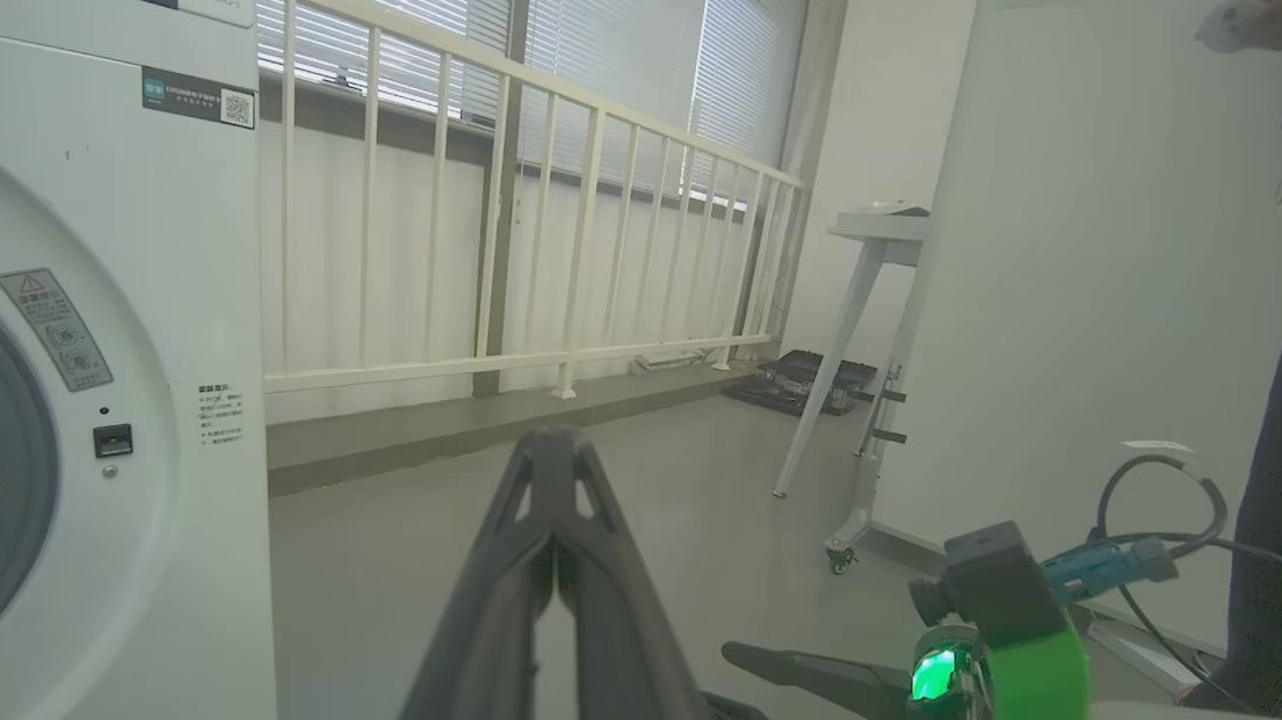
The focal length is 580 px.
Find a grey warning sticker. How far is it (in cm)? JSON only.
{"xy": [53, 331], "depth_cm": 33.4}
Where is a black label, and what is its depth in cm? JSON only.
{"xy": [196, 96], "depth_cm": 35.1}
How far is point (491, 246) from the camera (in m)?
1.525
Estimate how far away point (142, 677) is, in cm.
39.8
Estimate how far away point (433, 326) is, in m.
1.510
